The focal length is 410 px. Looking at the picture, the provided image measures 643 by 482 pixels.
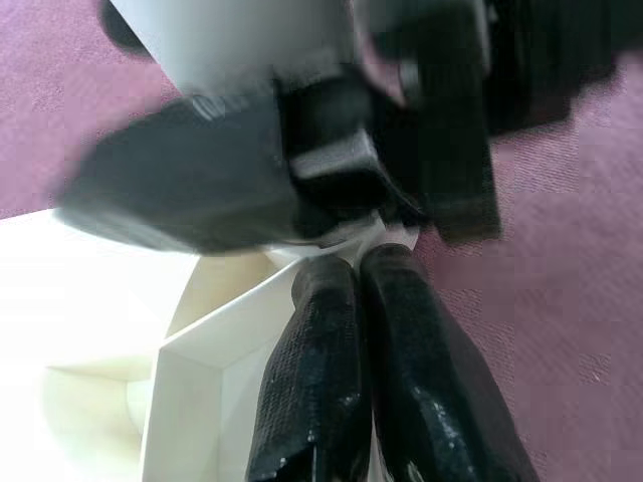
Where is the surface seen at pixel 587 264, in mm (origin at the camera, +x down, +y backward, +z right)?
(8, -137, 89)

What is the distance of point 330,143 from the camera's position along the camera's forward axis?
65 mm

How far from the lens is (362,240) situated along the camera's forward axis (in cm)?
9.6

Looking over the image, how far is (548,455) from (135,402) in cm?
15.5

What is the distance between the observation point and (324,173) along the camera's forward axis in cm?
6.7

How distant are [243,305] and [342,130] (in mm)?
64

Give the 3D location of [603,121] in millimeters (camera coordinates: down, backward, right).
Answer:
(-46, -157, 108)

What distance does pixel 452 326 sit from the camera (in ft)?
0.213

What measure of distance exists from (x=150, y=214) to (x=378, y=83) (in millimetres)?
44

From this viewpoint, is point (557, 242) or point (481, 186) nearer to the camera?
point (481, 186)

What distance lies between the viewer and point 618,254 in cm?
13.6

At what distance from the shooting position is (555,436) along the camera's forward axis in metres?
0.119

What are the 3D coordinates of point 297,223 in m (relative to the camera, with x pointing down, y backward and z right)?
(-0.003, -0.071, -0.005)

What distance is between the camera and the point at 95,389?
17.4cm

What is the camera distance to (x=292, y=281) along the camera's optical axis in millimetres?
103

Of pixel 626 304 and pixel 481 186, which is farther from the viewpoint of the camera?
pixel 626 304

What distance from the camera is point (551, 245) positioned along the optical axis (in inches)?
5.67

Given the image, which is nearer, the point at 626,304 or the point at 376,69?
the point at 376,69

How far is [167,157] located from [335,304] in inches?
1.43

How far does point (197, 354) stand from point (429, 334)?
3.49 inches

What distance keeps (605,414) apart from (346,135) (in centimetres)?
11.4
